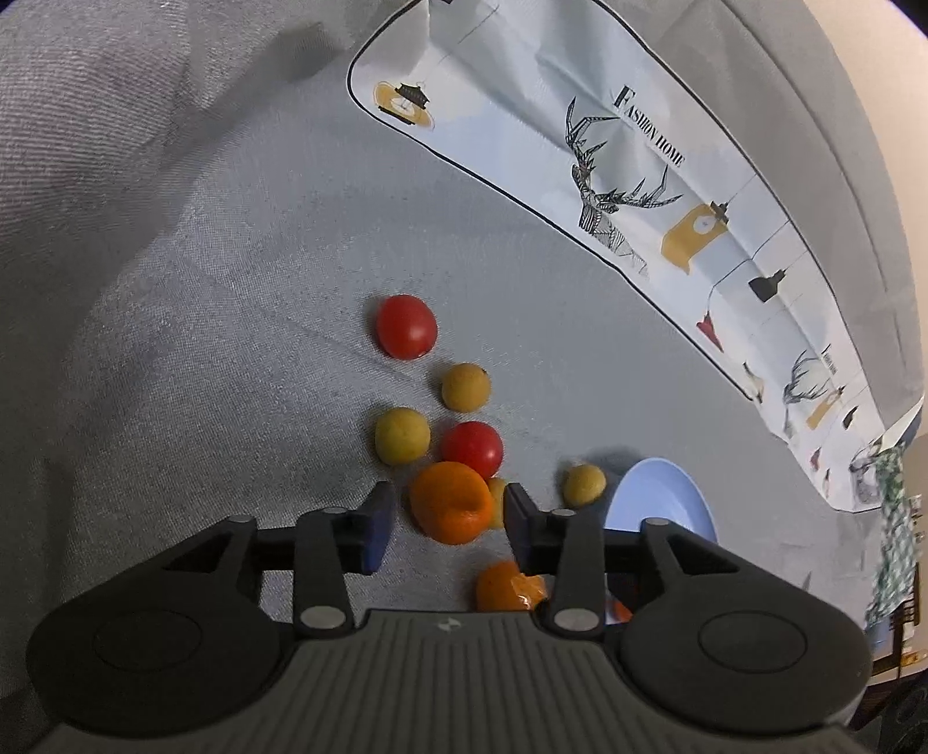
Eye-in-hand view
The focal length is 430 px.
To grasp the orange seen at [449, 498], the gripper must open about 35 millimetres.
distance from the small yellow fruit seen at [401, 433] to the orange seen at [449, 498] is roughly 37 millimetres
The red tomato seen at [407, 328] is approximately 32 millimetres in width.
To grasp the small yellow fruit seen at [401, 433], the gripper must open about 25 millimetres.
